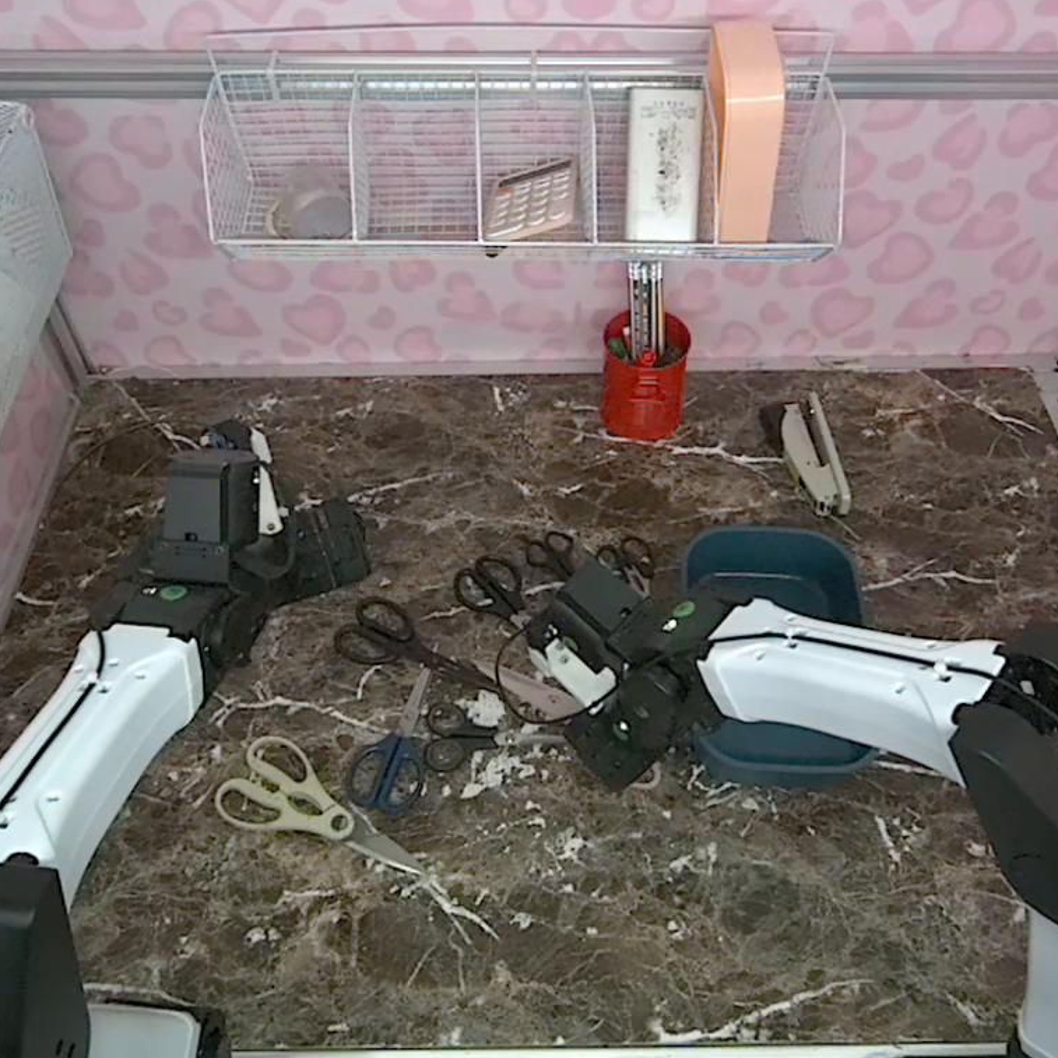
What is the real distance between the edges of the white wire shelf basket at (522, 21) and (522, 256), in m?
0.234
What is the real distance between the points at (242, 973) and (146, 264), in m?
0.735
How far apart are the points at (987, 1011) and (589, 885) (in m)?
0.315
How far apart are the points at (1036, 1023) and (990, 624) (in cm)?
44.2
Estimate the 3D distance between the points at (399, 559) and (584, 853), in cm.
34.7
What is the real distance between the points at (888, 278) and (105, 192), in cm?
85.8
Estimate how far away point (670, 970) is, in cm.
81.6
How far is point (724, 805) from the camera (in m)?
0.905
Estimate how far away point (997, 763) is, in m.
0.478
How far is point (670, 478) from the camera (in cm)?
113.4
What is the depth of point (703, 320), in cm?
121.2
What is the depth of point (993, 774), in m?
0.486
